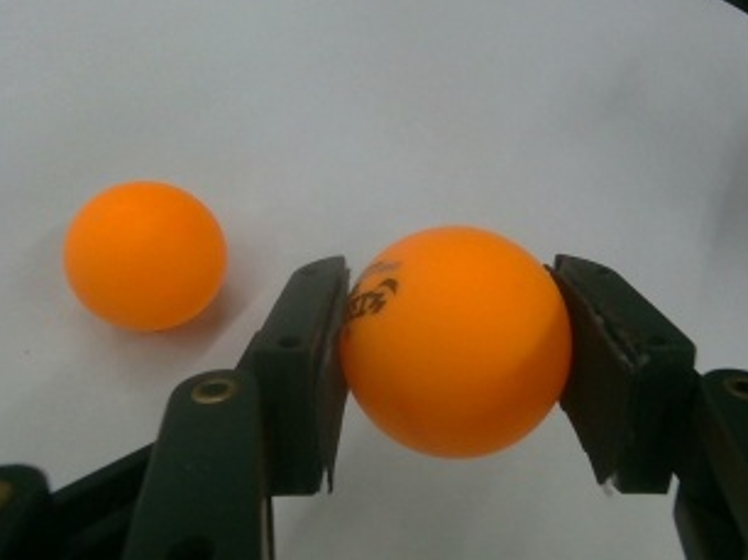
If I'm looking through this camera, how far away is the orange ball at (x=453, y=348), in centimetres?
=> around 6.8 centimetres
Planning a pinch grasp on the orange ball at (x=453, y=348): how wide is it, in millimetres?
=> around 34 millimetres
